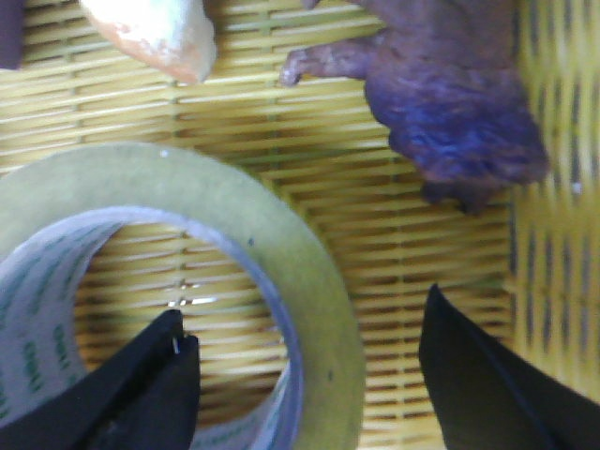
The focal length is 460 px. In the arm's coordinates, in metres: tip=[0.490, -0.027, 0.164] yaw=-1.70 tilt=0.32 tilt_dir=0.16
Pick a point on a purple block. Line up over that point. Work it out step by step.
Purple block: at (15, 16)
Spot straight below the gripper: (308, 340)
Error right in the picture: about -0.094 m
Error up in the picture: about 0.095 m
Picture right, in the arm's axes = (cos(yaw), sin(yaw)) = (cos(-1.70), sin(-1.70)) = (-0.129, -0.992)
Picture up, in the arm's axes = (-sin(yaw), cos(yaw)) = (0.992, -0.129)
Move = error right * picture right + error up * picture up = -0.094 * (-0.129, -0.992) + 0.095 * (0.992, -0.129) = (0.106, 0.081) m
New position = tip + move = (0.490, -0.027) + (0.106, 0.081) = (0.596, 0.054) m
Length of the move = sqrt(0.106^2 + 0.081^2) = 0.133 m
Lined up already (within 0.02 m)? 0.133 >= 0.02, so no
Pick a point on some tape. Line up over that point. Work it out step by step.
Tape: at (66, 202)
Spot straight below the gripper: (308, 340)
Error right in the picture: about -0.054 m
Error up in the picture: about 0.036 m
Picture right, in the arm's axes = (cos(yaw), sin(yaw)) = (cos(-1.70), sin(-1.70)) = (-0.129, -0.992)
Picture up, in the arm's axes = (-sin(yaw), cos(yaw)) = (0.992, -0.129)
Move = error right * picture right + error up * picture up = -0.054 * (-0.129, -0.992) + 0.036 * (0.992, -0.129) = (0.043, 0.049) m
New position = tip + move = (0.490, -0.027) + (0.043, 0.049) = (0.533, 0.022) m
Length of the move = sqrt(0.043^2 + 0.049^2) = 0.065 m
Lined up already (within 0.02 m)? 0.065 >= 0.02, so no
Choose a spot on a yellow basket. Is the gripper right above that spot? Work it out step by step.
Yellow basket: at (517, 266)
Spot straight below the gripper: (308, 340)
Error right in the picture: about 0.063 m
Error up in the picture: about 0.011 m
Picture right, in the arm's axes = (cos(yaw), sin(yaw)) = (cos(-1.70), sin(-1.70)) = (-0.129, -0.992)
Picture up, in the arm's axes = (-sin(yaw), cos(yaw)) = (0.992, -0.129)
Move = error right * picture right + error up * picture up = 0.063 * (-0.129, -0.992) + 0.011 * (0.992, -0.129) = (0.003, -0.064) m
New position = tip + move = (0.490, -0.027) + (0.003, -0.064) = (0.493, -0.091) m
Length of the move = sqrt(0.003^2 + (-0.064)^2) = 0.064 m
Lined up (within 0.02 m)? 0.064 >= 0.02, so no
